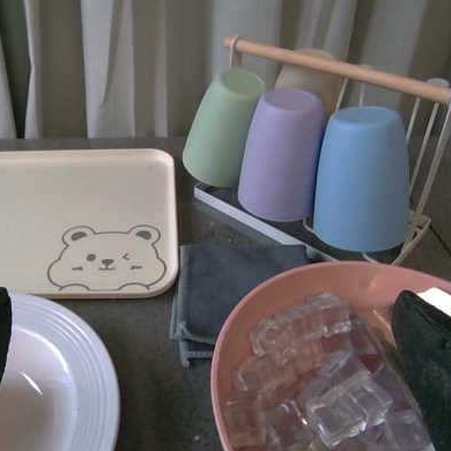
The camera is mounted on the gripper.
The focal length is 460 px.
The side-to-side move that centers the gripper on the cup rack @ (433,90) is 209 mm right.
From the viewpoint of this photo, the plate @ (54,416) is 315 mm away.
The depth of the cup rack @ (433,90) is 371 mm.
The sideways and vertical offset from the gripper's axis to the plate @ (54,416) is 84 mm left and 218 mm down.
